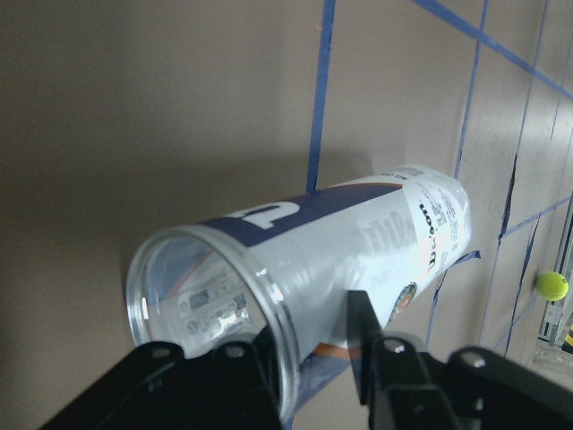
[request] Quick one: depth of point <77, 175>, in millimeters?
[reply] 143 mm
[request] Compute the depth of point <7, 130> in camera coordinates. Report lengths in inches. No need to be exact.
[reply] 5 in
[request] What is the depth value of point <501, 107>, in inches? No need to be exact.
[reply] 19 in
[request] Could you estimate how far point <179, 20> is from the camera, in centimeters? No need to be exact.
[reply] 16 cm
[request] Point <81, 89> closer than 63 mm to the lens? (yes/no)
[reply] no
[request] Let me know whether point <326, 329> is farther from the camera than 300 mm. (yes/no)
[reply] no
